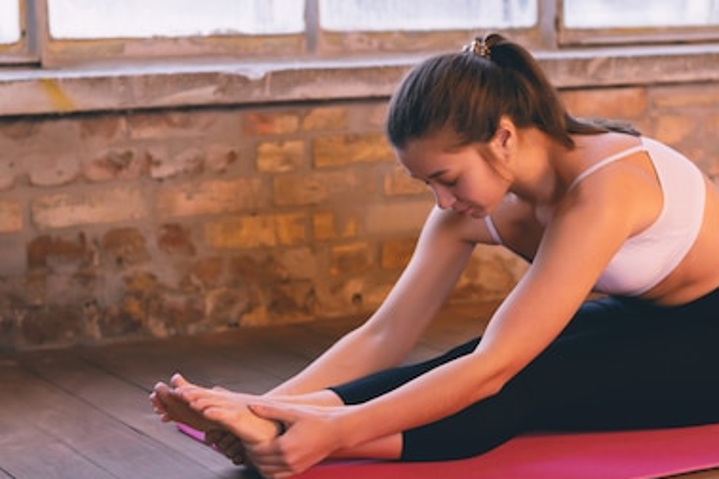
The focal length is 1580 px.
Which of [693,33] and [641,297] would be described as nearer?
[641,297]

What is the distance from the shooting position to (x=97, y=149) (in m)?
4.57

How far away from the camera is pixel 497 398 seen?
3.15 m

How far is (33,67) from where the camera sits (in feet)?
15.3

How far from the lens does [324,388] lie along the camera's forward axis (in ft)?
11.2

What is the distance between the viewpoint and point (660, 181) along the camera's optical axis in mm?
3228

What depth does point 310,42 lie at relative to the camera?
5.09 meters

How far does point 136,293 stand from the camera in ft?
15.3

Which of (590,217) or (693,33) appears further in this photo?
(693,33)

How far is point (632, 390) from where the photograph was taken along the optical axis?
3.29 m

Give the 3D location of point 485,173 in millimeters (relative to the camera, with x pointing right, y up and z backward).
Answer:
(242, 126, -3039)

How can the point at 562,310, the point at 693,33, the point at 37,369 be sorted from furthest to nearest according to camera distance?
the point at 693,33 > the point at 37,369 > the point at 562,310

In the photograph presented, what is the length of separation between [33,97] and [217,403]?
67.2 inches

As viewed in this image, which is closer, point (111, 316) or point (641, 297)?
point (641, 297)

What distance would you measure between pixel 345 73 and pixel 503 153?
187 centimetres

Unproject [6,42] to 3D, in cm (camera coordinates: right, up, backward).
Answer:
(-104, 58, -463)

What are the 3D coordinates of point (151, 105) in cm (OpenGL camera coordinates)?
(-60, 39, -458)

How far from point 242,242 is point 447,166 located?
1.91 metres

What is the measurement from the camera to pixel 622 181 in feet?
10.3

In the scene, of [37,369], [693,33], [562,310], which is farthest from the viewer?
[693,33]

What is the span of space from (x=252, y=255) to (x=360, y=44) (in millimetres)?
824

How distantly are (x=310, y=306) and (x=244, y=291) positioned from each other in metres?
0.24

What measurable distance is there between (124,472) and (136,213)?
1.49 meters
